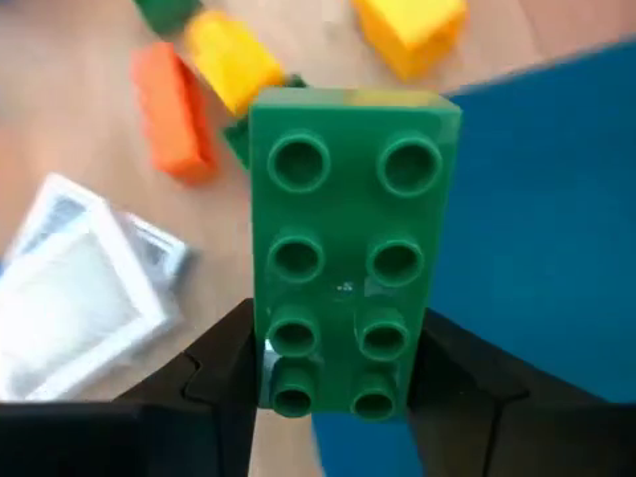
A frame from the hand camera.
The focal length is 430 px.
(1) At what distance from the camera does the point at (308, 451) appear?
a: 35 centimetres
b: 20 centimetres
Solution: b
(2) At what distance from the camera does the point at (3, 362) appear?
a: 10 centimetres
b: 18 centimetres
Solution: b
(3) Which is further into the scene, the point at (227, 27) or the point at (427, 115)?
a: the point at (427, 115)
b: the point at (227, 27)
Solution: b
